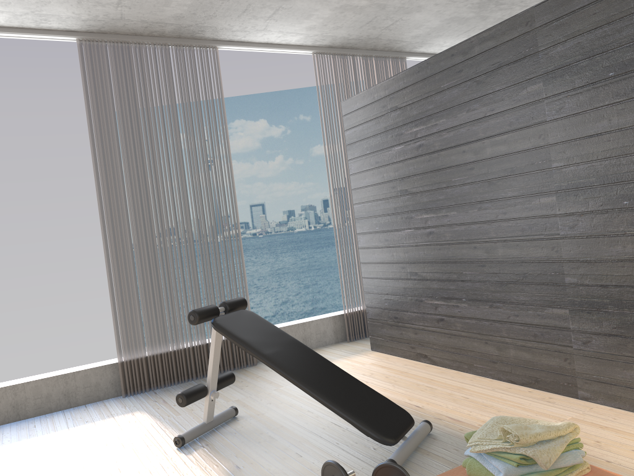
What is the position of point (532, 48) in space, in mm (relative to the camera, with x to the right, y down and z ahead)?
(1174, -1032, 2987)

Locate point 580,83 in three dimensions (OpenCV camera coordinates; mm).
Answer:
(1329, -776, 2769)

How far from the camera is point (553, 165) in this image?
2957 mm

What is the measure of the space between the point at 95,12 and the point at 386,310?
3.07 m

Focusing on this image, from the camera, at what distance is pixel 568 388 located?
3.04 meters

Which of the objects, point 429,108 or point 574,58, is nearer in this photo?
point 574,58

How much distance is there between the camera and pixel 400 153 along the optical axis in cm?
407

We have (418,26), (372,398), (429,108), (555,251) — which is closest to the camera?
(372,398)

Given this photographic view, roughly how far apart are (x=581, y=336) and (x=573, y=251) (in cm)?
45

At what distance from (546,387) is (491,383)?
37 cm

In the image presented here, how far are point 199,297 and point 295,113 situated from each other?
30.4 m

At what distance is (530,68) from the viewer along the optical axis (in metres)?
3.01

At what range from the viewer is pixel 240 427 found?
10.5ft

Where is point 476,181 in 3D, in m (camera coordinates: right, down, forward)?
(1.00, -0.35, 3.46)

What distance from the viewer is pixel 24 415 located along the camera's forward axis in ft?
12.8

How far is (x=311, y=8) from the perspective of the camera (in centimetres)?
418

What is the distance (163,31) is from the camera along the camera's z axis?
428 centimetres

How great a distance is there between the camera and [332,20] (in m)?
4.49

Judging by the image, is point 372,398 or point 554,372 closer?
point 372,398

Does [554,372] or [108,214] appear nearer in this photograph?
[554,372]

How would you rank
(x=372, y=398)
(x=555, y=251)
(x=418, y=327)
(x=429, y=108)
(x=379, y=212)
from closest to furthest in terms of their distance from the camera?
(x=372, y=398) → (x=555, y=251) → (x=429, y=108) → (x=418, y=327) → (x=379, y=212)

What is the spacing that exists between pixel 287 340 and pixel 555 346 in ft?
4.92

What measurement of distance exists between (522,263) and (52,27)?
361 centimetres
